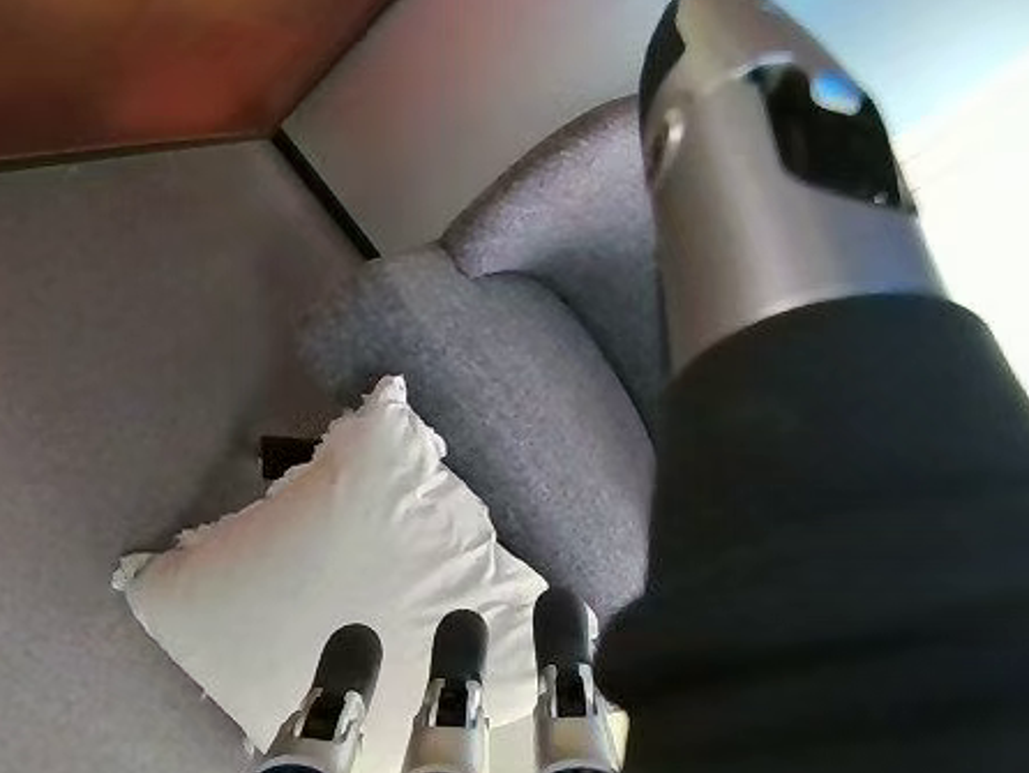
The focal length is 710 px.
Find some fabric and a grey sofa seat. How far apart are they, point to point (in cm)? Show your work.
Fabric: at (372, 538), depth ≈ 68.0 cm
Grey sofa seat: at (517, 321), depth ≈ 96.2 cm
Gap across the image ≈ 30.0 cm
Depth gap = 96.2 - 68.0 = 28.2 cm
Straight-line distance = √(gap across the image² + depth gap²) = √(30.0² + 28.2²) = 41.2 cm
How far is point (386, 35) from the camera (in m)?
1.33
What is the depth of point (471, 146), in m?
1.40
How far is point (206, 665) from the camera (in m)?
0.72
